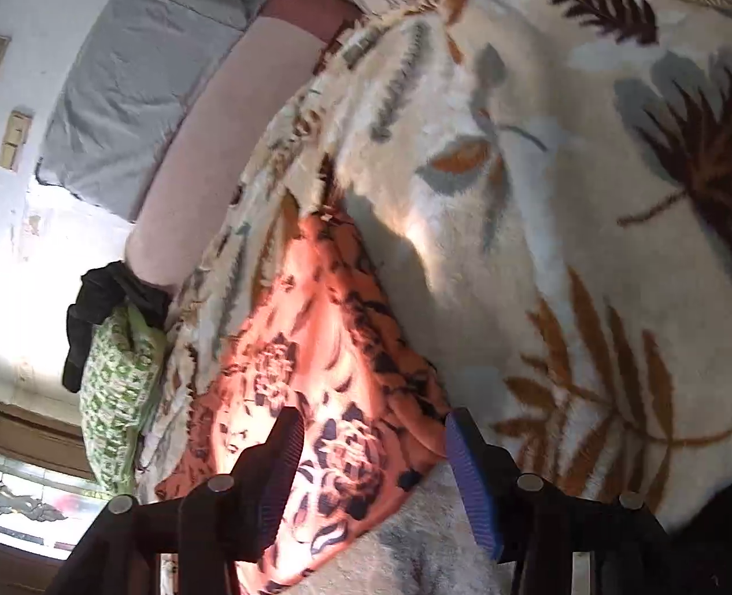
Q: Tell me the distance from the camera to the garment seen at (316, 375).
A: 0.243 m
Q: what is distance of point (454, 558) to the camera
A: 0.144 m
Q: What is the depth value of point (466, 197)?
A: 0.221 m
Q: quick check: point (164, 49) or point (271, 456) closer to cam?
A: point (271, 456)
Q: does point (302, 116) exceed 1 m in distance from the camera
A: no
